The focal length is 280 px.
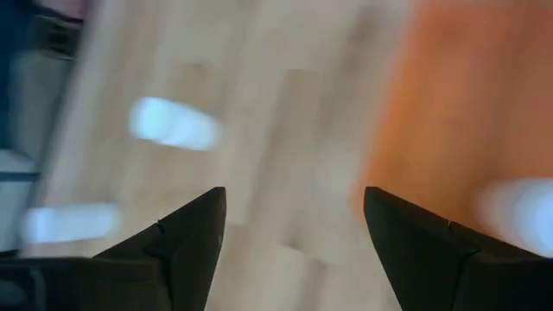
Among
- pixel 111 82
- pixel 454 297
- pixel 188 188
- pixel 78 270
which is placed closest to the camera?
pixel 78 270

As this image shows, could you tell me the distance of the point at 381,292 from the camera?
21.5 centimetres

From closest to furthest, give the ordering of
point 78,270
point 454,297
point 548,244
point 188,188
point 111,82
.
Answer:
1. point 78,270
2. point 454,297
3. point 548,244
4. point 188,188
5. point 111,82

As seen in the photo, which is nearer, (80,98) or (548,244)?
(548,244)

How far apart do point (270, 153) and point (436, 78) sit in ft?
0.497

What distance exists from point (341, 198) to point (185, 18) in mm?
272

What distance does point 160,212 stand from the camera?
0.312m

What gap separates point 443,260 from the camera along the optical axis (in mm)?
66

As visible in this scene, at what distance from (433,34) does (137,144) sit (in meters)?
0.327

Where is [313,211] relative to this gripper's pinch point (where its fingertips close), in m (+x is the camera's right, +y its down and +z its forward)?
(0.023, 0.030, 0.135)

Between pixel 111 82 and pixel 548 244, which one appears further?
pixel 111 82

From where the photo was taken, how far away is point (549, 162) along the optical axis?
0.185m

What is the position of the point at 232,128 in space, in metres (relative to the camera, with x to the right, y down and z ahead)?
(-0.042, -0.027, 0.287)

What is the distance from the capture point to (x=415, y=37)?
8.91 inches

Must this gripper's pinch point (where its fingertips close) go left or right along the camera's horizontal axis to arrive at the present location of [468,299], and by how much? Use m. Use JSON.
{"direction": "right", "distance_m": 0.031}

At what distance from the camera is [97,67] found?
388 millimetres

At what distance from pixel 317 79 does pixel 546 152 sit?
0.173 m

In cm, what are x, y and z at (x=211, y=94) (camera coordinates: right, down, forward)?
(-6.8, -6.5, 30.3)

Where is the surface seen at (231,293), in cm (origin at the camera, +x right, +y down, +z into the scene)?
(-4.1, 13.1, 26.5)

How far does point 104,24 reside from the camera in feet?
1.280

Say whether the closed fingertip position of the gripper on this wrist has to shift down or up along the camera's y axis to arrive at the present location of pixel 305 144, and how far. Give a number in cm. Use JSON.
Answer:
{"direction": "up", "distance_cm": 2.8}

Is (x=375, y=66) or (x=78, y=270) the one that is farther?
(x=375, y=66)

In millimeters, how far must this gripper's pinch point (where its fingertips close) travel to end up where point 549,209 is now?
126

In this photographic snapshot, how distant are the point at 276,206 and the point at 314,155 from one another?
0.059 metres

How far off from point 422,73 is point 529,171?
0.327 ft

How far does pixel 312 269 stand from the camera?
0.782 feet

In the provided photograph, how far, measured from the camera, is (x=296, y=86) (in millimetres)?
264
